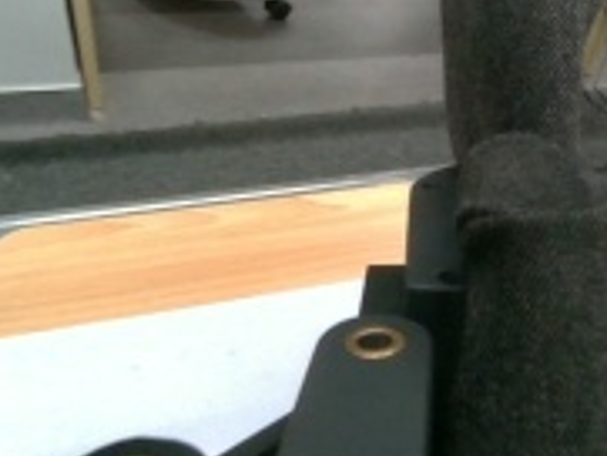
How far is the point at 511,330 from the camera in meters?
0.072

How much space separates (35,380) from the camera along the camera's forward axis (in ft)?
1.223

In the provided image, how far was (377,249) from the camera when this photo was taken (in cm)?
47.1

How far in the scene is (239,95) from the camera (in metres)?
1.581

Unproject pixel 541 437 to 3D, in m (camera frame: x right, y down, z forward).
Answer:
(0.023, 0.021, 0.070)

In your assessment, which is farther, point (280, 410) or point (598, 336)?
point (280, 410)

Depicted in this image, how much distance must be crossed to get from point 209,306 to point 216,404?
0.059 meters

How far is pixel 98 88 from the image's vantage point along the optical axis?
58.71 inches

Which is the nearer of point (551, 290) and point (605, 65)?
point (551, 290)

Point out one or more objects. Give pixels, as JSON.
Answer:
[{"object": "cloth", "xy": [538, 286]}]

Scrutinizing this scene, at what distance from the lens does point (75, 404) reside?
36.5cm

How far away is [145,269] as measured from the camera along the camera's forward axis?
0.453 m

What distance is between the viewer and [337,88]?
5.326 ft

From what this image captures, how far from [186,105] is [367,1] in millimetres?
662

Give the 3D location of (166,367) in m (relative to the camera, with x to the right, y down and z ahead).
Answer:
(-0.065, 0.068, 0.382)

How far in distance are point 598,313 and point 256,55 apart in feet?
5.504

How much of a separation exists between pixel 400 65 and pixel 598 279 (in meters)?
1.704

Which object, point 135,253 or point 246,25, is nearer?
point 135,253
